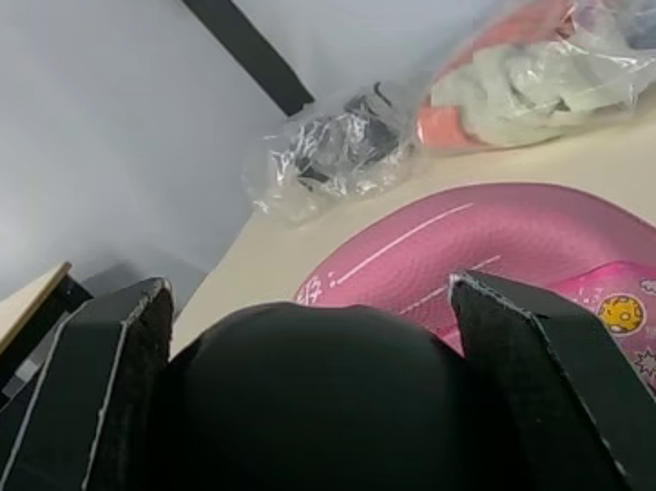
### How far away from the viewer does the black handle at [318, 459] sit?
It's roughly 0.068 meters from the lens.

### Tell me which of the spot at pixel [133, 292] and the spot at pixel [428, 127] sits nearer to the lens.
The spot at pixel [133, 292] is nearer.

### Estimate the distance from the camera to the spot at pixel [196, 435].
It's about 0.071 meters away.

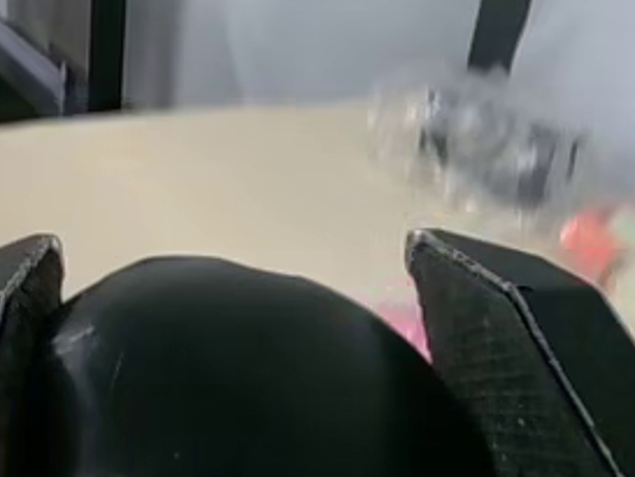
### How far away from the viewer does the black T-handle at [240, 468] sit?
It's roughly 0.068 meters from the lens.

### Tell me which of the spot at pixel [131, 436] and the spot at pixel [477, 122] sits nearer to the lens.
The spot at pixel [131, 436] is nearer.

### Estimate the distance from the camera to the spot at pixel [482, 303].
It's about 0.084 meters away.

